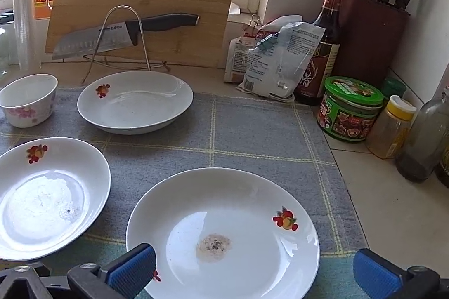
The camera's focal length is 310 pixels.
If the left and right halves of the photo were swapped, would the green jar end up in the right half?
no
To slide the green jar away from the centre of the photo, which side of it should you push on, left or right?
left
